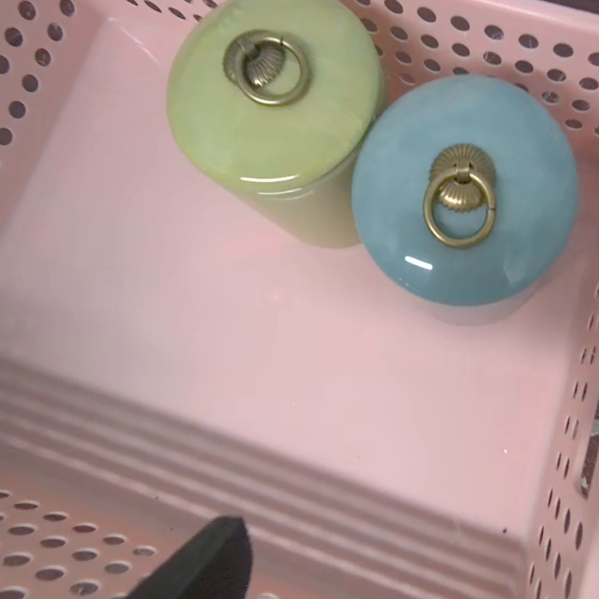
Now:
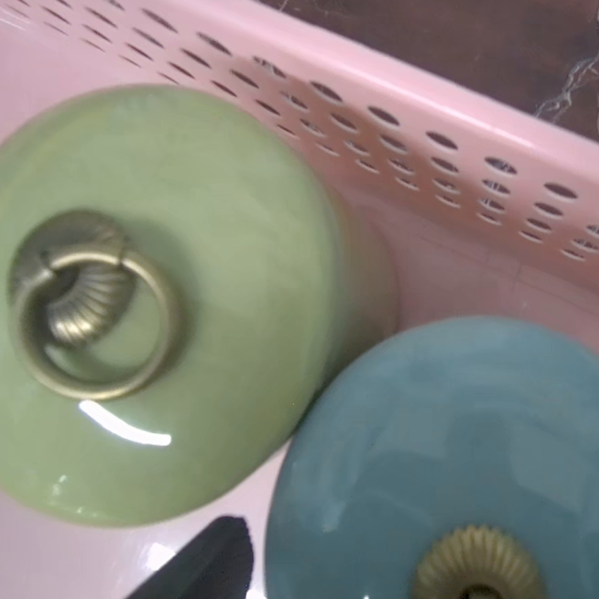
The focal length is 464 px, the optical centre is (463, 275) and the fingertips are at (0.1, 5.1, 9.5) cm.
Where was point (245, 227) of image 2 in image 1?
[333, 38]
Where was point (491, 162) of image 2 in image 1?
[454, 20]
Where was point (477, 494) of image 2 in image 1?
[461, 134]
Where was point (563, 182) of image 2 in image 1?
[495, 23]
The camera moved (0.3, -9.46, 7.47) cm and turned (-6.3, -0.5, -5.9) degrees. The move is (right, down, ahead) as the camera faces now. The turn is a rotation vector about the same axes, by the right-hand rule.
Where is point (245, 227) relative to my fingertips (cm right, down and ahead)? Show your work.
Match in image 1: (333, 38)
Lens distortion: small, but non-square pixels can throw off triangulation
Depth by eye ≈ 8.3 cm
Right of the camera = (x − centre x) × depth ÷ focal length = (245 − 463) × 8.3 ÷ 464 = -3.9 cm
Down from the camera = (y − centre y) × depth ÷ focal length = (227 − 275) × 8.3 ÷ 464 = -0.9 cm
From the fingertips = (right, down, depth) − fingertips = (-3.9, -0.9, 8.3) − (0.1, 5.1, 9.5) = (-4.0, -6.0, -1.2) cm
Would closing now pinch that exact spot? no
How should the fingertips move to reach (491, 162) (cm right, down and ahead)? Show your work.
Match in image 1: (454, 20)
Lens distortion: small, but non-square pixels can throw off triangulation
Depth by eye ≈ 11.0 cm
Right of the camera ≈ 0.7 cm
Down from the camera ≈ -2.5 cm
From the fingertips = (right, down, depth) − fingertips = (0.7, -2.5, 11.0) − (0.1, 5.1, 9.5) = (0.6, -7.6, 1.5) cm
Would closing now pinch that exact spot? no
